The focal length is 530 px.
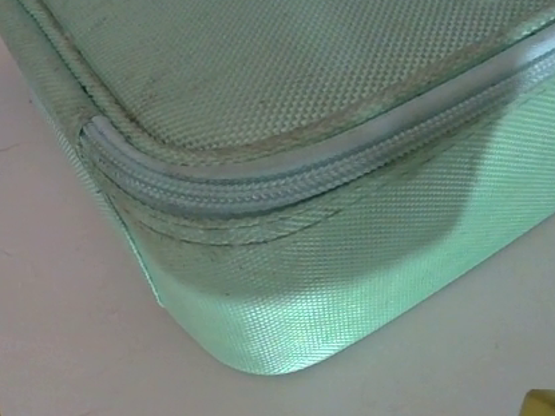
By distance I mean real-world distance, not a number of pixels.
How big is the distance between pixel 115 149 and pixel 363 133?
52mm

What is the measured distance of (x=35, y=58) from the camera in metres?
0.145

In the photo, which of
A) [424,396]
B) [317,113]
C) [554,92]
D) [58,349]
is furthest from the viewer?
[58,349]

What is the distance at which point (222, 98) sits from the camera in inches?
4.39

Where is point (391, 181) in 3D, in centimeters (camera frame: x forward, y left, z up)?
(11.6, -2.5, 0.6)

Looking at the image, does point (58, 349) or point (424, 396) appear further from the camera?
point (58, 349)

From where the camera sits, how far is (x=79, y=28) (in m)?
0.136

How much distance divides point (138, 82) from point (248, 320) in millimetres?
66

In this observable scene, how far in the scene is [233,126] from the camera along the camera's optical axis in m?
0.106

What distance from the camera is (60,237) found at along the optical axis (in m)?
0.210

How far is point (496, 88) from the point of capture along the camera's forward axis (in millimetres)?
118

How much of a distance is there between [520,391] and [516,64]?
9.5 centimetres

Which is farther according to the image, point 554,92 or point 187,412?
point 187,412

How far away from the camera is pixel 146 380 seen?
0.167 meters

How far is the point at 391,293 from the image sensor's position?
0.501 ft

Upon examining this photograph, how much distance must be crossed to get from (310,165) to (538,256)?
11.8 cm

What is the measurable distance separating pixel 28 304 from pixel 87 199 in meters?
0.052

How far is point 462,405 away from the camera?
0.154 meters

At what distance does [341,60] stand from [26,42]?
9.6cm

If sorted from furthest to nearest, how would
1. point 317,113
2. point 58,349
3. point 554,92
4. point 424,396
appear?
point 58,349, point 424,396, point 554,92, point 317,113

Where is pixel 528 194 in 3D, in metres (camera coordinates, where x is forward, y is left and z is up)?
(0.161, -0.075, 0.004)

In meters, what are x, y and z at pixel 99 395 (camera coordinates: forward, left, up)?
(0.165, 0.058, -0.061)

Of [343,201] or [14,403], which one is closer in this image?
[343,201]
